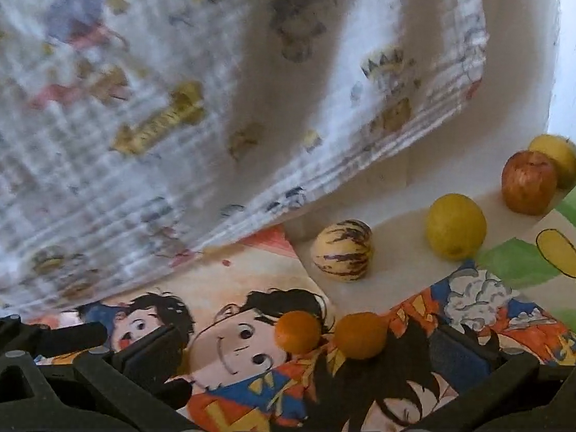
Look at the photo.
Operator: Going by the picture, should the yellow lemon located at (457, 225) be shifted left or right to make it less off-centre?
1. right
2. left
Robot: 2
Operator: Listing them left to right as the camera sees them, which should I name first, the yellow lemon or the striped melon-like fruit located at (343, 249)?
1. the striped melon-like fruit
2. the yellow lemon
Robot: 1
